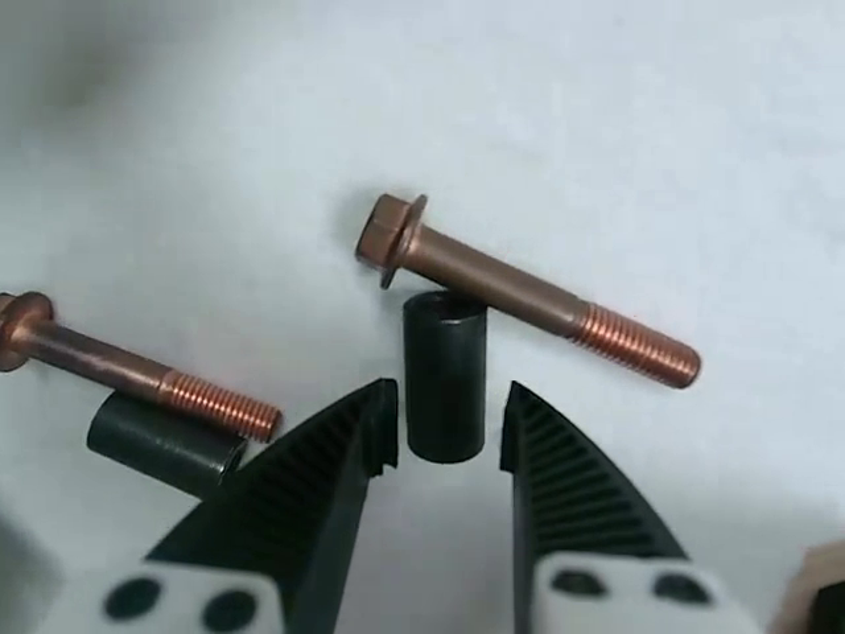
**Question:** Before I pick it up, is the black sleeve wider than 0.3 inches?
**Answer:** Yes.

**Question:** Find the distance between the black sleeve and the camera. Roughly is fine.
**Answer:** Roughly 5 inches.

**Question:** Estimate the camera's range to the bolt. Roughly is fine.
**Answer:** Roughly 5 inches.

